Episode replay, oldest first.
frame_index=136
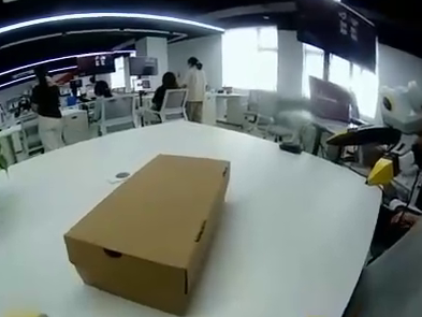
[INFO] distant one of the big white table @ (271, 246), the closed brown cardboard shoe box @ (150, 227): big white table
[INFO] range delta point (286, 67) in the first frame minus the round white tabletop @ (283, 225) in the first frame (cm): 392
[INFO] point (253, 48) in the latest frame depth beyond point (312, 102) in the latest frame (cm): 362
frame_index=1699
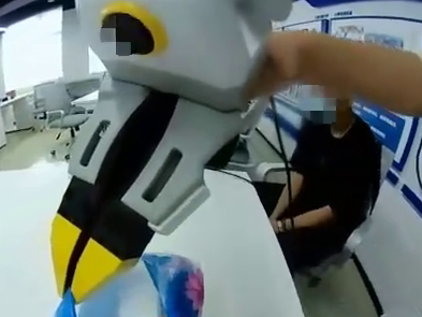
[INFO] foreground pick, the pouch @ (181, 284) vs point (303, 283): pouch @ (181, 284)
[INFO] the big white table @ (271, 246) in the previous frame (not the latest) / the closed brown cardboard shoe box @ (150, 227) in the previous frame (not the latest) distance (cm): 22
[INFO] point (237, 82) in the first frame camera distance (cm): 507
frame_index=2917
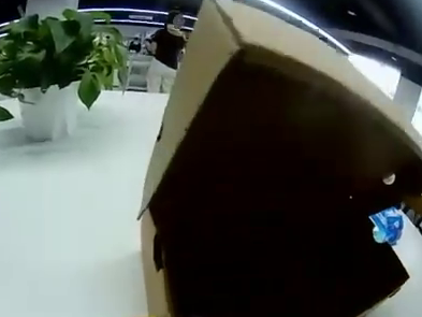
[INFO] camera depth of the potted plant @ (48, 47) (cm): 28
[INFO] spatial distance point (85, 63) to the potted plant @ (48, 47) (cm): 10
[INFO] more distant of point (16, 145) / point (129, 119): point (129, 119)
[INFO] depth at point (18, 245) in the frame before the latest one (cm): 30
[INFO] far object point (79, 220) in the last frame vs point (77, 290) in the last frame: point (79, 220) in the last frame
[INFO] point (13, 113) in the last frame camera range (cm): 53
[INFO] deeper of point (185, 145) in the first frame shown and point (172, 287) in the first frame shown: point (185, 145) in the first frame shown
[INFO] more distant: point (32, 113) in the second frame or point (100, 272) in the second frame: point (32, 113) in the second frame
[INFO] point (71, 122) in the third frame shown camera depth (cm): 44
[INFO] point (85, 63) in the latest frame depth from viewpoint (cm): 37
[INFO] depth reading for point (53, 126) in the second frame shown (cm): 222
